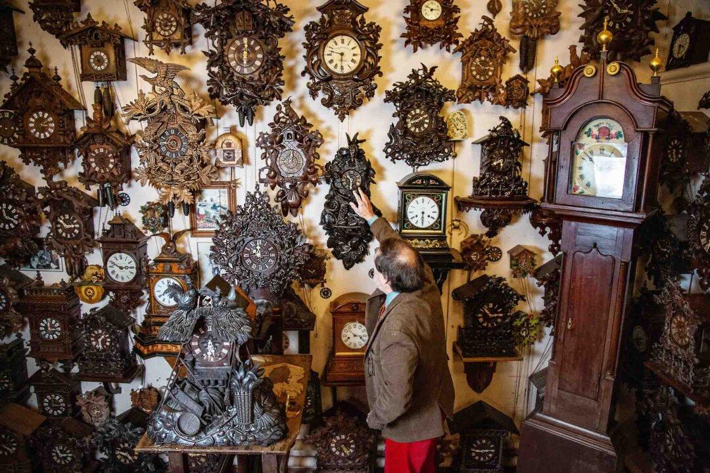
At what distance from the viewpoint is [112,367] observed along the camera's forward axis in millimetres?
3424

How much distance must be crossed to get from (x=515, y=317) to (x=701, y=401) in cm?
127

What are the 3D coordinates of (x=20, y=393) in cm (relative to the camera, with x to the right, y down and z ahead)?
(-268, 126, 359)

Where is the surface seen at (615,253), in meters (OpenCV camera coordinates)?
(1.51, 0.10, 2.61)

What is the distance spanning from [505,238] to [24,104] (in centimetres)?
367

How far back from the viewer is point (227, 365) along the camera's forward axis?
7.77 feet

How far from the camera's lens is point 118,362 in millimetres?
3424

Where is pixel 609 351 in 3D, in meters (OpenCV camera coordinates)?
(1.52, 0.69, 2.69)

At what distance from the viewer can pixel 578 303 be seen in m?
2.77

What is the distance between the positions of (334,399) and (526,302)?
67.4 inches

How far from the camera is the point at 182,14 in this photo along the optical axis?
9.95ft

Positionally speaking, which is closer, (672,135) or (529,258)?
(672,135)

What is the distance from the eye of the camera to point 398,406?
7.00 feet

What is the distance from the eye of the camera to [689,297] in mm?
2469

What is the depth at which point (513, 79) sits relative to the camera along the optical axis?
321cm

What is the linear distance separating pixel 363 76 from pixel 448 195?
3.39 feet

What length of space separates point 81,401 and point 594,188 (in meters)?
4.01

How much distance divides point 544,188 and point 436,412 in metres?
1.61

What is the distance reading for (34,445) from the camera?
3.57 metres

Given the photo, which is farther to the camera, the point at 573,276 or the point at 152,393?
the point at 152,393

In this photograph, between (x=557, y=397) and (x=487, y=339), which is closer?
(x=557, y=397)
